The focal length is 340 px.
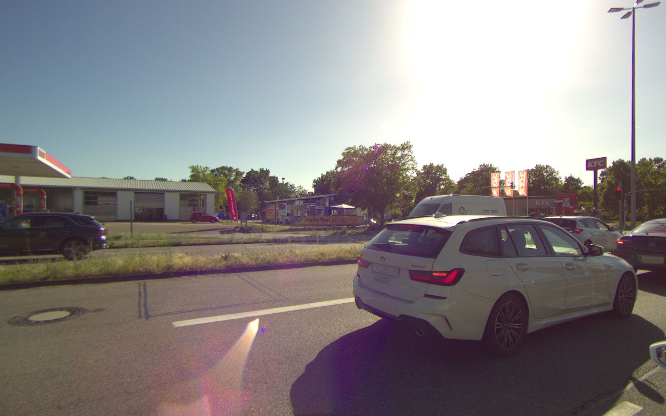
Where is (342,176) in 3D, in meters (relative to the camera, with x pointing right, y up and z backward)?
(0.66, 3.06, -32.35)

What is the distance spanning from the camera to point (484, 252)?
11.9ft

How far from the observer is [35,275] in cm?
671

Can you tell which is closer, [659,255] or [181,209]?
[659,255]

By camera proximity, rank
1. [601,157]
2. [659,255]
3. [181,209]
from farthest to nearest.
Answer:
1. [601,157]
2. [181,209]
3. [659,255]

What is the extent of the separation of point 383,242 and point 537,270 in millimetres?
1794

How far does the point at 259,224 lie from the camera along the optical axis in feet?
105

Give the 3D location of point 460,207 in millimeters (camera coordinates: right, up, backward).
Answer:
(6174, 133, -16887)

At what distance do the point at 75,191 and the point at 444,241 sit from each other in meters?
56.0

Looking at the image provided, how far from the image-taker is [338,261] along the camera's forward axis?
9927mm

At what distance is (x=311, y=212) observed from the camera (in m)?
34.8

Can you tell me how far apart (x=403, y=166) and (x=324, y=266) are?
25868 millimetres

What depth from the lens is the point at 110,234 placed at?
41.0 ft

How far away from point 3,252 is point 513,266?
1478 cm

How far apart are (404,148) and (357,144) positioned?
4.63 m

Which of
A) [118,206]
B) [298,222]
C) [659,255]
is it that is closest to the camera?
[659,255]

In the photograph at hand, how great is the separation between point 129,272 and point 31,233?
7130mm

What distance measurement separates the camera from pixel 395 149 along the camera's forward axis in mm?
32174

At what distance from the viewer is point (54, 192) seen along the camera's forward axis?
44.9 meters

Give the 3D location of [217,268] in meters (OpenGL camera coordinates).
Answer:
(-2.87, -1.36, -8.29)

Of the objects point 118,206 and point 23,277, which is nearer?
point 23,277

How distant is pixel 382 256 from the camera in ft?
12.3

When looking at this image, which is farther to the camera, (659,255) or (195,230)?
(195,230)
